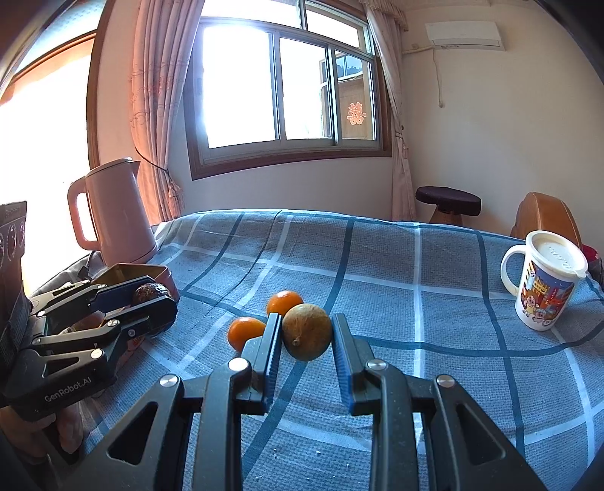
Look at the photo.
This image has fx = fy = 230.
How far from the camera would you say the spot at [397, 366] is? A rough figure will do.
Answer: Roughly 18 cm from the viewpoint.
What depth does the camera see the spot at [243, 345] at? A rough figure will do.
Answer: Roughly 20 cm.
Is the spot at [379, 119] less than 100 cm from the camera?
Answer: No.
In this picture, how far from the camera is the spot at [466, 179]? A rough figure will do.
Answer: Depth: 174 cm.
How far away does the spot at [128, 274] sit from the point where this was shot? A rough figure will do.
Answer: Depth: 31 cm.
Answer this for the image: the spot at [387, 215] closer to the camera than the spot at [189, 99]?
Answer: No.
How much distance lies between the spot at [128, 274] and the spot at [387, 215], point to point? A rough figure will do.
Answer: About 235 cm, straight-line.
